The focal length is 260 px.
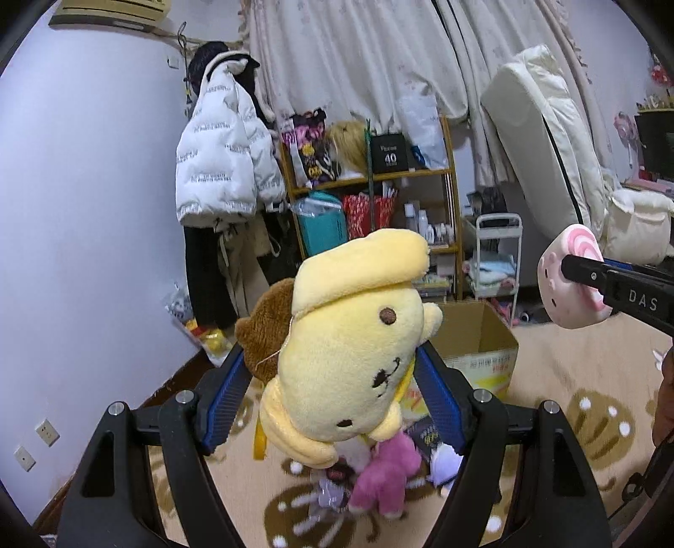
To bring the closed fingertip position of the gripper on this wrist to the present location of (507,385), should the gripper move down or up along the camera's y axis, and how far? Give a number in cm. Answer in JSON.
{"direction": "down", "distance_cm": 11.4}

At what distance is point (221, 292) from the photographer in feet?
3.372

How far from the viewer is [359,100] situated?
1.027 metres

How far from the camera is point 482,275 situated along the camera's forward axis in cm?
87.5

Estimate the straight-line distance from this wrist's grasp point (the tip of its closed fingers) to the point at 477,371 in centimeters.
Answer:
23.8

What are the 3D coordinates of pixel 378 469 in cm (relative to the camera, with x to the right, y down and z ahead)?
(4.9, 21.5, 22.5)

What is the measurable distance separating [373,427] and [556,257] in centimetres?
18.9

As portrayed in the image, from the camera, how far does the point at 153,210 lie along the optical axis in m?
0.970

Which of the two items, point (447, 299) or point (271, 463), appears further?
point (447, 299)

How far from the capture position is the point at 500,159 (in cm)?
90.3

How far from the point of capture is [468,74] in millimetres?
806

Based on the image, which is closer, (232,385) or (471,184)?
(232,385)

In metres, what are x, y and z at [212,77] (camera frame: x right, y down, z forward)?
(-0.509, -0.830, 0.768)

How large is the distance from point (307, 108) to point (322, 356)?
4.260ft

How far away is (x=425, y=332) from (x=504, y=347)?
29.6cm

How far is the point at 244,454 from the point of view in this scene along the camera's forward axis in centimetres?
29.5

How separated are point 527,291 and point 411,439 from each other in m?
1.384

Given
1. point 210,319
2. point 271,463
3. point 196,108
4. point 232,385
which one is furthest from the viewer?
point 210,319

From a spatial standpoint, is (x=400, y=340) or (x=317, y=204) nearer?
(x=400, y=340)

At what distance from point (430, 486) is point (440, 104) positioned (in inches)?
50.57

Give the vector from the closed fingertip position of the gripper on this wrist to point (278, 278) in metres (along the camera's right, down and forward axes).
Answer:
(-0.266, -0.021, 1.107)

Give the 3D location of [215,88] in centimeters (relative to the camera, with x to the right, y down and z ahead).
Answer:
(-46.6, -73.2, 74.8)

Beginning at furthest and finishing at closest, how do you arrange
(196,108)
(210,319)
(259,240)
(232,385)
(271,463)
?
1. (259,240)
2. (210,319)
3. (196,108)
4. (271,463)
5. (232,385)

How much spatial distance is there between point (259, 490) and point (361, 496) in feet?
0.436

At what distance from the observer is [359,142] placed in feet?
3.136

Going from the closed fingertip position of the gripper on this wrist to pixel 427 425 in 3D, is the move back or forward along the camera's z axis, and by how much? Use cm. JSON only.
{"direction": "forward", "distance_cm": 15.0}

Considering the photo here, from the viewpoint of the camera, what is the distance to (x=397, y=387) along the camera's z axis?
9.6 cm
